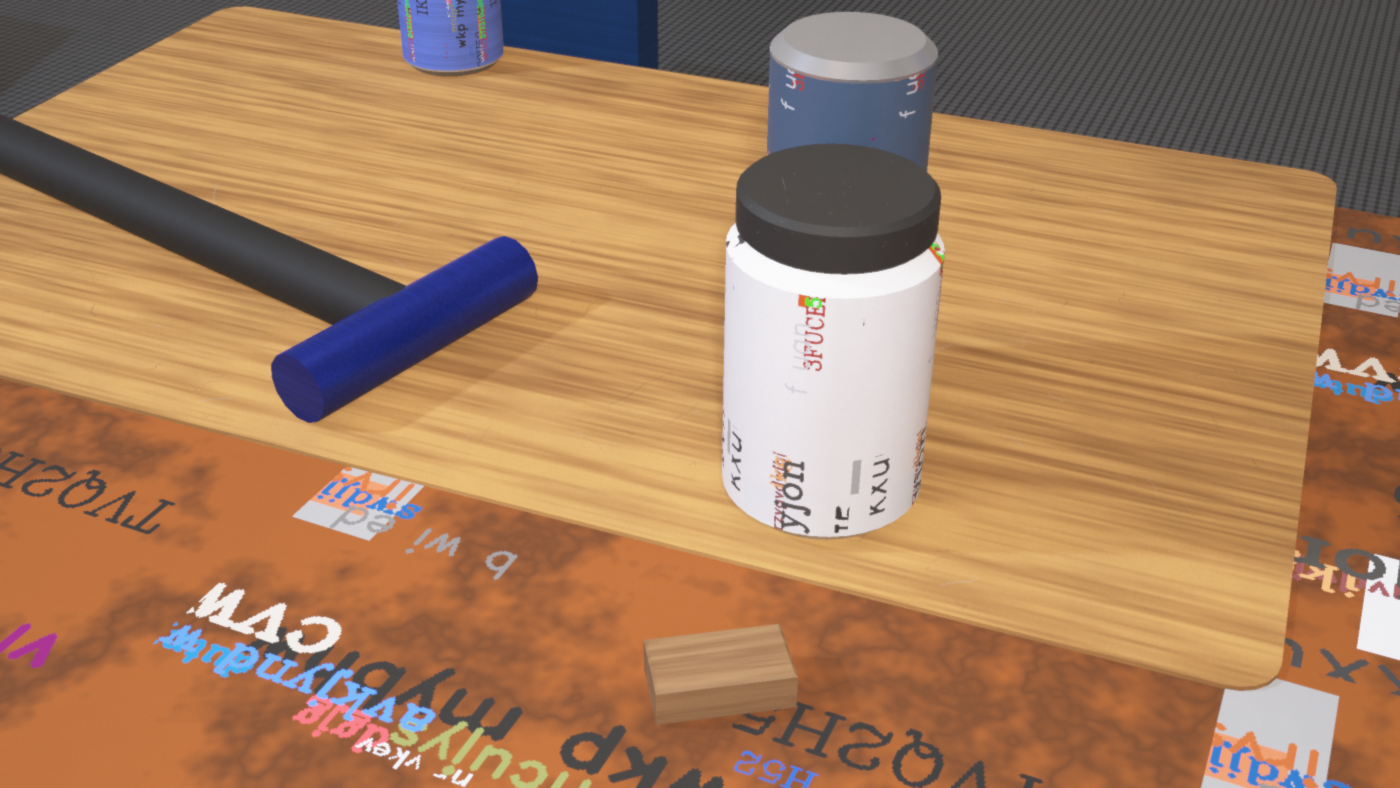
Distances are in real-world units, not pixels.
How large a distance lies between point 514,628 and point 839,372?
12.2 centimetres

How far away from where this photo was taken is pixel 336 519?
0.505m

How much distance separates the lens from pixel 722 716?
0.431m

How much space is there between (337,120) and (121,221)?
0.147 meters

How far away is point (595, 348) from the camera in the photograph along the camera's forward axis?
1.940ft

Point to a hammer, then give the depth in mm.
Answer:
[287,273], 597 mm

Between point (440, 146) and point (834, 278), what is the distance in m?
0.352

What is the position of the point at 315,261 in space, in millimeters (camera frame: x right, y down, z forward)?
(-146, -50, 594)

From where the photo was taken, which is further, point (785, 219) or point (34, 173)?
point (34, 173)

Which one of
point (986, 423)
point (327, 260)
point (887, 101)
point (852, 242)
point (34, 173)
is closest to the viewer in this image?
point (852, 242)

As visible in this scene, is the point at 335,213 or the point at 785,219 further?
the point at 335,213

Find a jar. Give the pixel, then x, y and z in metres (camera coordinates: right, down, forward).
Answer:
[830, 338], at (0.037, -0.016, 0.448)

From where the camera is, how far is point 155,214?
2.089 feet

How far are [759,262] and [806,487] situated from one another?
0.073 metres

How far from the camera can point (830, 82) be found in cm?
47.6

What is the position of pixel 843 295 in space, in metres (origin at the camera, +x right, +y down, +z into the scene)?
(0.040, -0.028, 0.441)

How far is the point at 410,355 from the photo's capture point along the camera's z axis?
22.23 inches

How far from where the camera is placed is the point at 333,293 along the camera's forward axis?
584 mm

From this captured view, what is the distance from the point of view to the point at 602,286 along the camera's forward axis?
631mm
